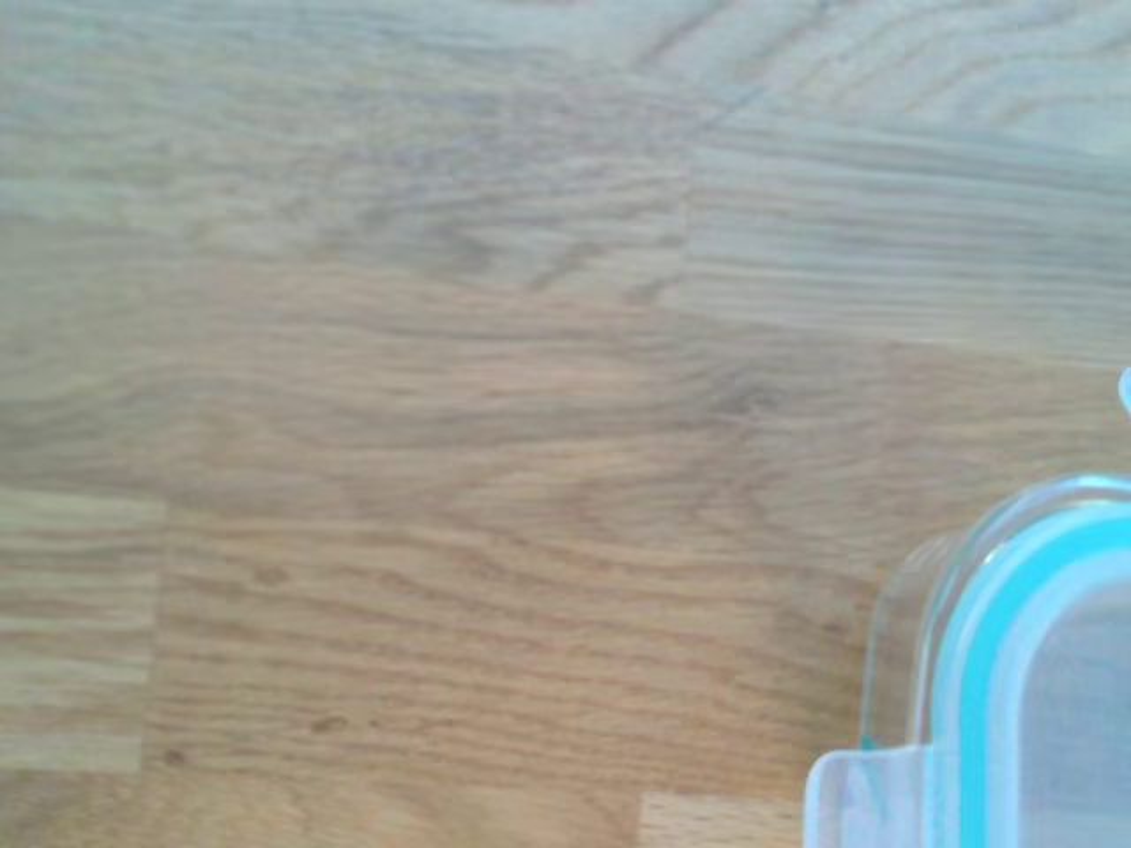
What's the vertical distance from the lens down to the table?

It's 8.6 inches up.

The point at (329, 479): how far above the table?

Its height is 0.0 inches.

